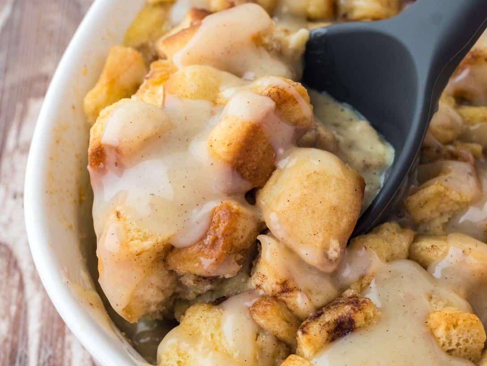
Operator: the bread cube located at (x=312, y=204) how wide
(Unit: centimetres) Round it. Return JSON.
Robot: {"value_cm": 3}
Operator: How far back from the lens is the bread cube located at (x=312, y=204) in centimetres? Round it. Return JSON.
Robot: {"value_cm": 33}
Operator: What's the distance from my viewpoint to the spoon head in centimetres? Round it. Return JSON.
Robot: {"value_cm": 37}
